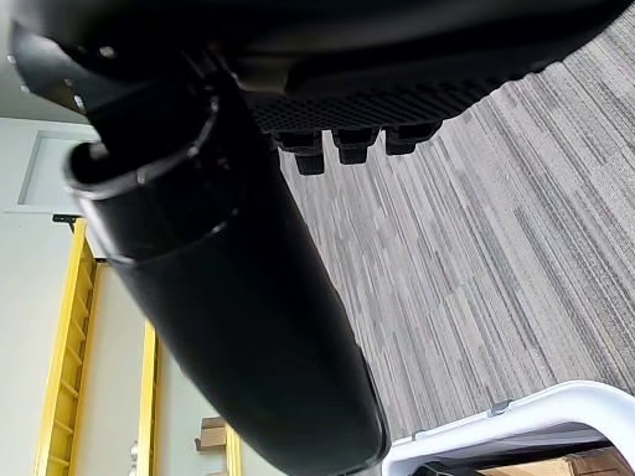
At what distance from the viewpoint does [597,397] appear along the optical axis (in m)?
0.242

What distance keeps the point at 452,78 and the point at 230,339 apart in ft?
0.187

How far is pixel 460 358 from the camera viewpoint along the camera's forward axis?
1046 millimetres

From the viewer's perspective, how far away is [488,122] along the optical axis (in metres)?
0.989

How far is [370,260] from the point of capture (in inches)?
62.80

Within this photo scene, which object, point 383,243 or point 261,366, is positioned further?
point 383,243

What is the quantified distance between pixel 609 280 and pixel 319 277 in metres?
0.819

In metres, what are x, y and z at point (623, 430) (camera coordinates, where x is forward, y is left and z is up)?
(0.225, -0.190, -0.120)

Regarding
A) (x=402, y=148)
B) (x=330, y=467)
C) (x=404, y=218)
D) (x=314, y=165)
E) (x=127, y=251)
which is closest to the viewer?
(x=127, y=251)

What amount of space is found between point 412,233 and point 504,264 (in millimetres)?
408

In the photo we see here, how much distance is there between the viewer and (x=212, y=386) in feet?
0.217

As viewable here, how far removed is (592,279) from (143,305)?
0.861 m

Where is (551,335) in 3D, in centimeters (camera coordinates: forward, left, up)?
(78.9, -49.6, -20.9)

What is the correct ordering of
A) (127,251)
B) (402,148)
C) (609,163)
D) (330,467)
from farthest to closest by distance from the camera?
(609,163) > (402,148) > (330,467) > (127,251)

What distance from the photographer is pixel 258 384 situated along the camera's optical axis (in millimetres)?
66

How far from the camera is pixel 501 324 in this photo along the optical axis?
3.001ft

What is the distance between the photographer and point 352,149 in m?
0.156

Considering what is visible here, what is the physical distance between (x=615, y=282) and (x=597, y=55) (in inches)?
16.81

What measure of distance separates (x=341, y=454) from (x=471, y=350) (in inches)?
41.19

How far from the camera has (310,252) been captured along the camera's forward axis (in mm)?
68

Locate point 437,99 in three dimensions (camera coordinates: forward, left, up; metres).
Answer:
(0.072, -0.022, 0.026)

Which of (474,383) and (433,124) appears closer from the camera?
(433,124)

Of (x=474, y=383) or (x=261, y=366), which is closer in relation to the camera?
(x=261, y=366)
